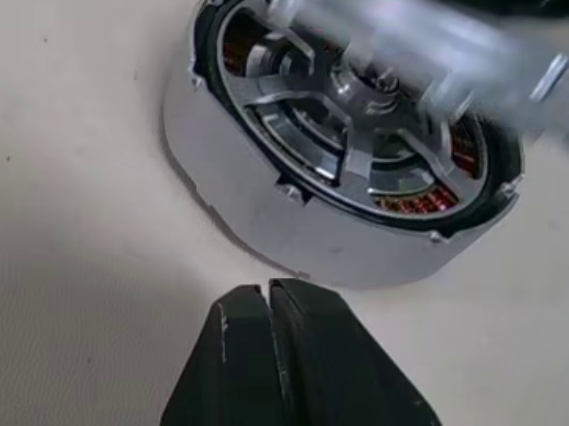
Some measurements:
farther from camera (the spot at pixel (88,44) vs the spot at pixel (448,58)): spot at pixel (88,44)
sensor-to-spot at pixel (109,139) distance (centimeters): 14.7
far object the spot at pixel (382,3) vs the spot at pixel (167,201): spot at pixel (167,201)
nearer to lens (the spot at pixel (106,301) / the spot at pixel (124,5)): spot at pixel (106,301)
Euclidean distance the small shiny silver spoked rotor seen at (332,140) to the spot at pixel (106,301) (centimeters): 6.0
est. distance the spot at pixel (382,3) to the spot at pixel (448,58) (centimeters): 1.6
